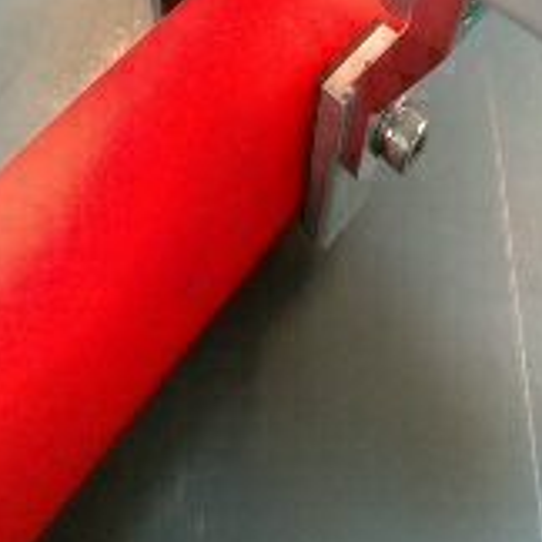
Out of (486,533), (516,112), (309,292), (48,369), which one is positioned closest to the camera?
(48,369)

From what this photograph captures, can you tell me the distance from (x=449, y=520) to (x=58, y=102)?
0.153 meters

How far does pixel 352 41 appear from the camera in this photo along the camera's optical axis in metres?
0.131

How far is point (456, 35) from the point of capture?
105 millimetres

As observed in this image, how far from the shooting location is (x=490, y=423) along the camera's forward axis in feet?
0.438

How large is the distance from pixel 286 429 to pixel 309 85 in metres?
0.065

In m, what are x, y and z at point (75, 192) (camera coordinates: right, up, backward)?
(-0.041, 0.012, -0.106)

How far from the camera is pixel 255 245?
0.135 metres

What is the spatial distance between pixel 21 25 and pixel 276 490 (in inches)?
6.34

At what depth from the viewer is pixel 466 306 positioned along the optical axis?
5.76 inches

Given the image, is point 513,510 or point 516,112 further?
point 516,112

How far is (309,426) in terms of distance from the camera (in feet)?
0.433

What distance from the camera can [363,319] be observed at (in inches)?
5.67

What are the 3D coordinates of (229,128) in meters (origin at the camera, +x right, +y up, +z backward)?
(-0.010, 0.025, -0.120)

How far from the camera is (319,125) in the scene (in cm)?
12.6

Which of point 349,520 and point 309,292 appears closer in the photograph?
point 349,520

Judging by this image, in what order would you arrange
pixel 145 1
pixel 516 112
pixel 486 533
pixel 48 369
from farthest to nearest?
1. pixel 145 1
2. pixel 516 112
3. pixel 486 533
4. pixel 48 369

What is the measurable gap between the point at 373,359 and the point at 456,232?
0.135 ft

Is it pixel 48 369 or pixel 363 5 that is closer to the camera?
pixel 48 369

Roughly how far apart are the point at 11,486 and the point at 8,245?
0.035 m

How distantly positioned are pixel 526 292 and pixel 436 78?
6.5 cm

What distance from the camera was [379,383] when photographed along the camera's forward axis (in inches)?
5.39

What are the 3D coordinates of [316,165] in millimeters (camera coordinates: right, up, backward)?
(11, 20, -133)
